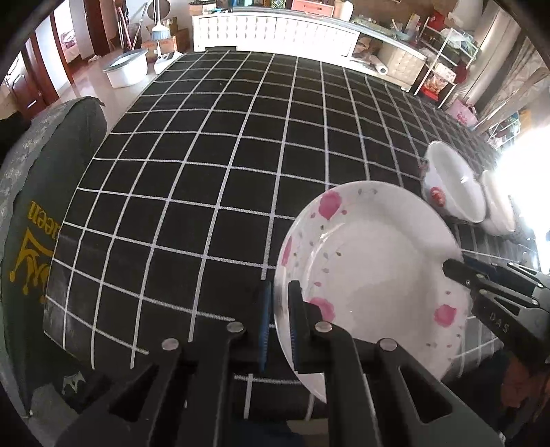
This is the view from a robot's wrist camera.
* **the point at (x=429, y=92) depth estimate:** 110 centimeters
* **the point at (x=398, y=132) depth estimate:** 28 centimeters
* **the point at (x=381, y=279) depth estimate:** 16 centimeters
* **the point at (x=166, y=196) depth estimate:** 18 centimeters
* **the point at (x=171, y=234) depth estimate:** 17 centimeters
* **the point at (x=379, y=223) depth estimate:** 17 centimeters
